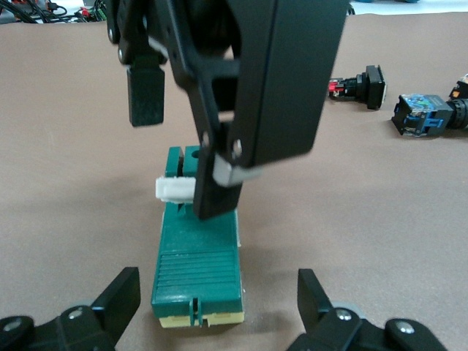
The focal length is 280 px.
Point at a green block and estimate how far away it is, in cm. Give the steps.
Location: (197, 288)
Edges: (156, 265), (238, 261)
Apparent span = √((238 − 156)² + (265 − 261)²) = 82 px
Physical span ≈ 4.1 cm
Distance = focal length × physical span / apparent span = 280 × 4.1 / 82 = 14.0 cm
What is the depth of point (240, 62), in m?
0.097
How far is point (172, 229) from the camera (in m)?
0.157
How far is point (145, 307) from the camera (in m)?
0.160
